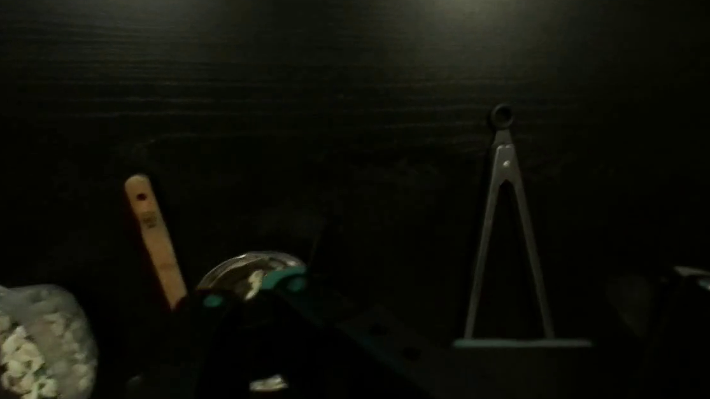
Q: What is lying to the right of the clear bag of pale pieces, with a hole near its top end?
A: a wooden handle
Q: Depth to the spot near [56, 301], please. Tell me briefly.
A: Somewhere near 17.4 inches.
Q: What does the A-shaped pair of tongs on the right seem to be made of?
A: The tongs seem to be made mostly of grey metal.
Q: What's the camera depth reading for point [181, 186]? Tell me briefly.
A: Around 17.3 inches.
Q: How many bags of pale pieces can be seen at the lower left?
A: There is one bag of pale pieces.
